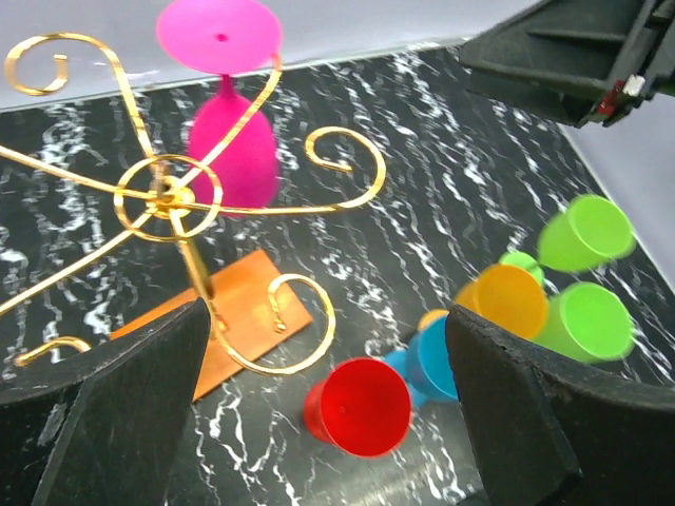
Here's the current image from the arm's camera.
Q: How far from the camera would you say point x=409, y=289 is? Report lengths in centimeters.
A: 59 cm.
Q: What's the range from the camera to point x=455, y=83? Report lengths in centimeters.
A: 78 cm.
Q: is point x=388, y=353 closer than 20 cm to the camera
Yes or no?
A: No.
